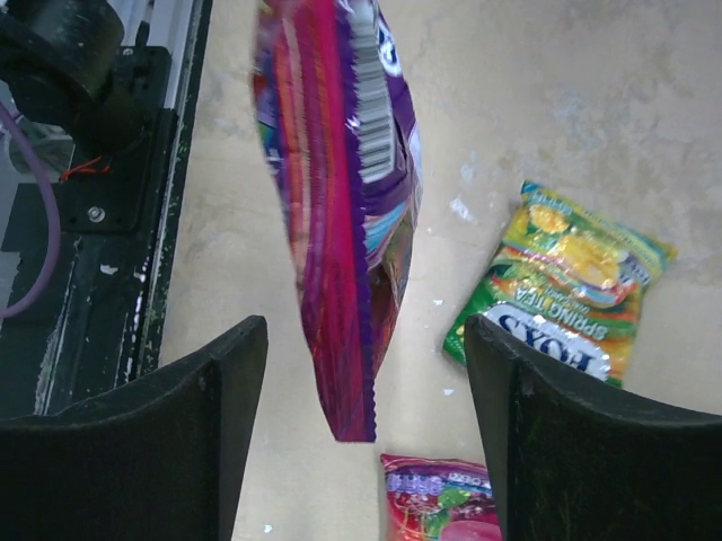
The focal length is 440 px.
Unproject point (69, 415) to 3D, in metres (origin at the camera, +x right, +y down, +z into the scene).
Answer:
(-0.049, 0.023, 0.072)

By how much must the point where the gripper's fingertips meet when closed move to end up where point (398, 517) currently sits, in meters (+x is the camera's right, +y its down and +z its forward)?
(0.021, 0.145, 0.144)

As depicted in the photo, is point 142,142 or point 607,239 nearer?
point 607,239

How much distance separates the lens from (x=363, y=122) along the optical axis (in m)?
0.090

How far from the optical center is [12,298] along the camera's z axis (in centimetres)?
36.3

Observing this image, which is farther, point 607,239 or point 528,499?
point 607,239

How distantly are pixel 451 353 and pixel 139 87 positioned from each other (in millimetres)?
382

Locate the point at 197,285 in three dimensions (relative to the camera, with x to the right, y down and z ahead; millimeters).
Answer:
(-144, 8, 372)

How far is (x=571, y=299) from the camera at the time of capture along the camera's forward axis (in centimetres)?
33.0

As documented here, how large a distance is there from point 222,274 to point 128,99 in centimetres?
17.0

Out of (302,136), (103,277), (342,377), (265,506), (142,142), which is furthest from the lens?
(142,142)

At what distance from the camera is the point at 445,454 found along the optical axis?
1.075 feet

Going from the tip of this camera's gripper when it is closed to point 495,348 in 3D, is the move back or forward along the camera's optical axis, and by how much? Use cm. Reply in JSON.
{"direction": "back", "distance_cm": 3.4}

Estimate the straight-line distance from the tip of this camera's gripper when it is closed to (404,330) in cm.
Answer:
20.9

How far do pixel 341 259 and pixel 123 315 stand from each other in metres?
0.328

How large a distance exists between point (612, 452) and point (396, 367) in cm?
29.1

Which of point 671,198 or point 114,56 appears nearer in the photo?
point 114,56

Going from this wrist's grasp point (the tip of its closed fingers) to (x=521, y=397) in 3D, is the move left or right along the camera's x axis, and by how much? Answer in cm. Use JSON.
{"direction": "right", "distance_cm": 3.5}

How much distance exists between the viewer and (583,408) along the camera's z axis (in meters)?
0.072

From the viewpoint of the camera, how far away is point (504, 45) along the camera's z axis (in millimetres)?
443

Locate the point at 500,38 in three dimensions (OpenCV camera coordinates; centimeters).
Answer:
(13.4, -24.1, 44.5)

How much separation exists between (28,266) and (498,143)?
0.425 metres

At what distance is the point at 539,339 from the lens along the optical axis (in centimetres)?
33.0

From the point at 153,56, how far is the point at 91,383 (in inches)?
12.38

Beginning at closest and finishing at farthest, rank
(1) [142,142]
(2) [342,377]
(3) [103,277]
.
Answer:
(2) [342,377] → (3) [103,277] → (1) [142,142]

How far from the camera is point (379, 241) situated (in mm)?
115

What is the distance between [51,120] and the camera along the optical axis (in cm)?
32.6
